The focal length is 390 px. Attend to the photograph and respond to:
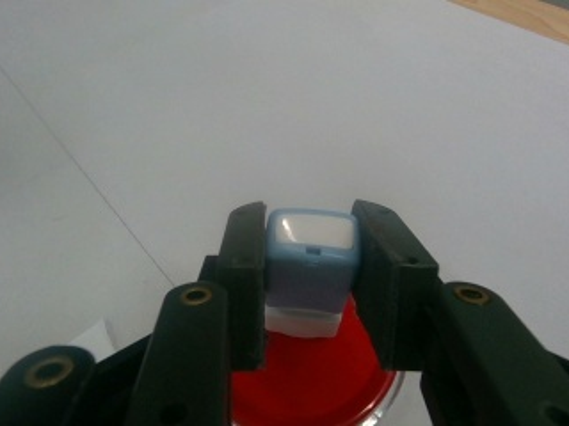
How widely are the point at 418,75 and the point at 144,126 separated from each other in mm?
173

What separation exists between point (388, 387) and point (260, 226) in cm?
7.3

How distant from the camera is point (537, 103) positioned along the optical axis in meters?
0.230

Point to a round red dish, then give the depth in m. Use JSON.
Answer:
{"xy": [303, 387], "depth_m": 0.126}

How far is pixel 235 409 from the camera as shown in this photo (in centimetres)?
12.2

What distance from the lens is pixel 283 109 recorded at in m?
0.230

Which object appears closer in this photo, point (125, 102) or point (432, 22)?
point (125, 102)

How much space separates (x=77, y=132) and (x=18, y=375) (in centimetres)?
19.9

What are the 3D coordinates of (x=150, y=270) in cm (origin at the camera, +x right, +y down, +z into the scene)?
(-5.9, 2.5, 16.7)

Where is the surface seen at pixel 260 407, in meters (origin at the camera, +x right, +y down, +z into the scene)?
(-0.008, 0.062, 0.122)

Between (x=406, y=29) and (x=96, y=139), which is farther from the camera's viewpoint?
(x=406, y=29)

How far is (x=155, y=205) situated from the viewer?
188 mm

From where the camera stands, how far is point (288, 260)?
8.8 centimetres

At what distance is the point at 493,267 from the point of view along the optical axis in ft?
0.546

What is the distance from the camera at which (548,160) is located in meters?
0.203

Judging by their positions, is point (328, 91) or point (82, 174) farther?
point (328, 91)

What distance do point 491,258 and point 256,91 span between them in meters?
0.160

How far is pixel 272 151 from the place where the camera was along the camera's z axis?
20.9 centimetres
